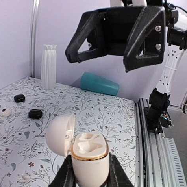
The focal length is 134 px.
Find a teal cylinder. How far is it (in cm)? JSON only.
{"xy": [99, 83], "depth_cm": 74.2}
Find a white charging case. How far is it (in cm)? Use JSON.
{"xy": [89, 151], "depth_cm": 7.6}
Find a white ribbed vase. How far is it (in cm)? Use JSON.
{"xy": [48, 66], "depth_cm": 65.1}
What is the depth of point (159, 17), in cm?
10.7
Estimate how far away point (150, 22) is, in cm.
10.3
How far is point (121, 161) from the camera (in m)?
0.350
